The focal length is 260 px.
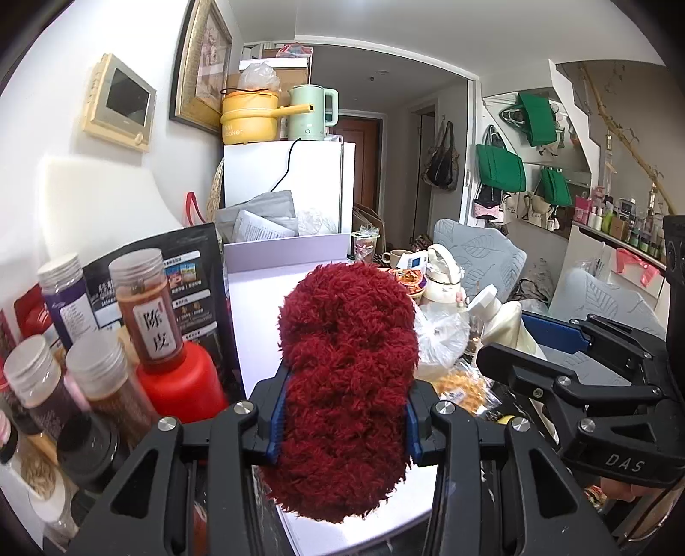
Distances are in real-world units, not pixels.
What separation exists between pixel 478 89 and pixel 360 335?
2244 millimetres

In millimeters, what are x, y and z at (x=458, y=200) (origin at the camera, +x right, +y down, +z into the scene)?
(937, -711, 1867)

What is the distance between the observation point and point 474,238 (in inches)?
32.09

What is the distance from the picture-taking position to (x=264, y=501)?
229 millimetres

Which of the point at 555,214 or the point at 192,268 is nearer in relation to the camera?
the point at 192,268

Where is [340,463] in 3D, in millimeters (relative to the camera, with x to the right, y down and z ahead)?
(0, 56, 71)

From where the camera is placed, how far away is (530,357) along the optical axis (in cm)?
9.5

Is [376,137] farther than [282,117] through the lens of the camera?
Yes

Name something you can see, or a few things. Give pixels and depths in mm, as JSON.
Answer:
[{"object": "red bottle", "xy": [180, 381], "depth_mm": 219}, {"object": "open lavender box", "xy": [274, 291], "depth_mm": 423}, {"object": "black pouch", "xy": [189, 274], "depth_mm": 306}, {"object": "tube", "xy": [501, 317], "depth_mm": 119}]

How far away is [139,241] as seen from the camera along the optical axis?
0.25 metres

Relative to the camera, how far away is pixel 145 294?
18.8 centimetres

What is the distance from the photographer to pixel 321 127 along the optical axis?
0.89 meters

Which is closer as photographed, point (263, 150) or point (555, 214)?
point (263, 150)

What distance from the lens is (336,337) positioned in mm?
94

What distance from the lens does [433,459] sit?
63 millimetres

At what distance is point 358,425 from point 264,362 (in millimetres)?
302

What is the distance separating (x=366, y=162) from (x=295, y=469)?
4054 mm

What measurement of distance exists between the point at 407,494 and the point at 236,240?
570 millimetres
